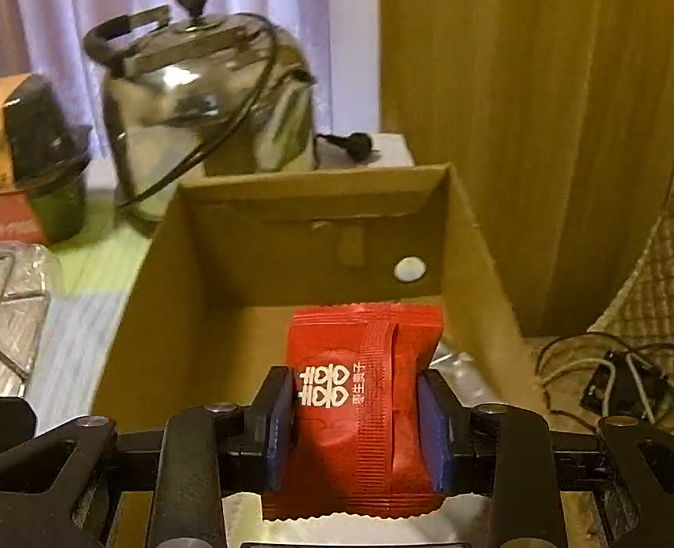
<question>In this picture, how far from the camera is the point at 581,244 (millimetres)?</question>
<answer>935 millimetres</answer>
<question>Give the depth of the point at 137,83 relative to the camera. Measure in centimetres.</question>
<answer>51.1 centimetres</answer>
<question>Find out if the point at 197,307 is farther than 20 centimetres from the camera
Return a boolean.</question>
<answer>true</answer>
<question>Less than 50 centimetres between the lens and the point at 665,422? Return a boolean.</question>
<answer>false</answer>
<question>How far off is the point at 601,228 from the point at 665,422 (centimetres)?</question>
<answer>34.7 centimetres</answer>
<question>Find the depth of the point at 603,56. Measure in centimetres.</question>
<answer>72.8 centimetres</answer>
